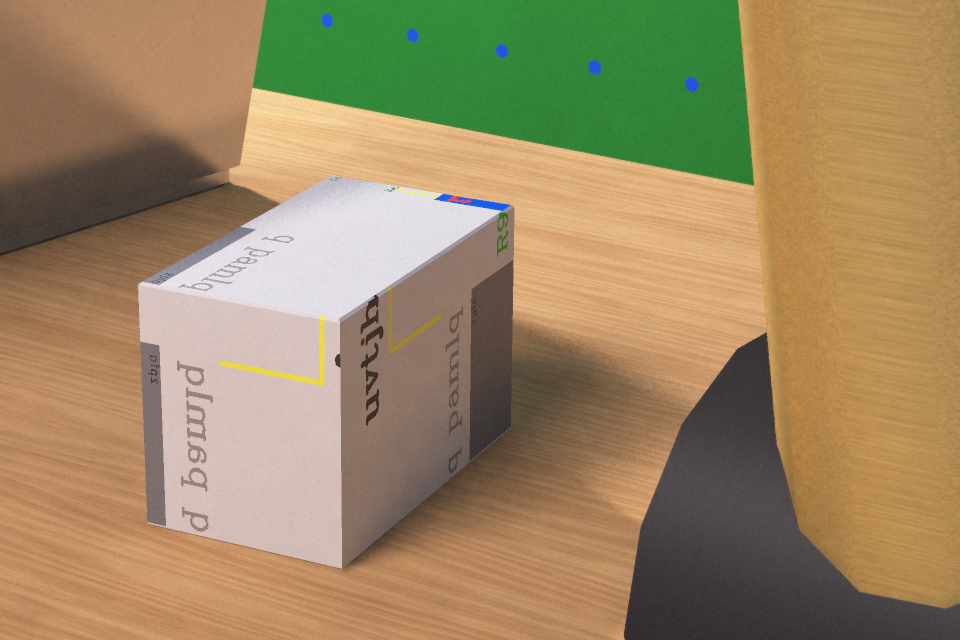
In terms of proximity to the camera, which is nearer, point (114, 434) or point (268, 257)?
point (268, 257)

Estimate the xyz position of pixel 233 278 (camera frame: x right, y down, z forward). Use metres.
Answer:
(-0.069, -0.012, 0.719)

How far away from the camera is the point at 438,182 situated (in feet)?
3.435

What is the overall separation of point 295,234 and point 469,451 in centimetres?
8.8

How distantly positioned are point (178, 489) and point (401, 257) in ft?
0.303

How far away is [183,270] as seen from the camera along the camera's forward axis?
72.5 cm

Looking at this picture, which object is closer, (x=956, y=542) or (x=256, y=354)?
(x=956, y=542)

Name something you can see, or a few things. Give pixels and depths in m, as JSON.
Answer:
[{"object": "box", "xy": [326, 367], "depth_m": 0.697}]

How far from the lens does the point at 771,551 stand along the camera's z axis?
1.389ft

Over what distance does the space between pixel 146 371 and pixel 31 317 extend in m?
0.186

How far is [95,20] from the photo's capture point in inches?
36.82

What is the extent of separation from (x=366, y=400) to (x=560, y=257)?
262 millimetres

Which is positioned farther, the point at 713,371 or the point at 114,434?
the point at 713,371

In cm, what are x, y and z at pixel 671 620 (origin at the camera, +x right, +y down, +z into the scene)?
(3.2, 5.1, 43.4)

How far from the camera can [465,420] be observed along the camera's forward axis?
2.550ft

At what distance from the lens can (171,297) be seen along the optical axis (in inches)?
28.04

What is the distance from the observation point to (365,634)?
26.86 inches

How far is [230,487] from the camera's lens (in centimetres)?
72.5
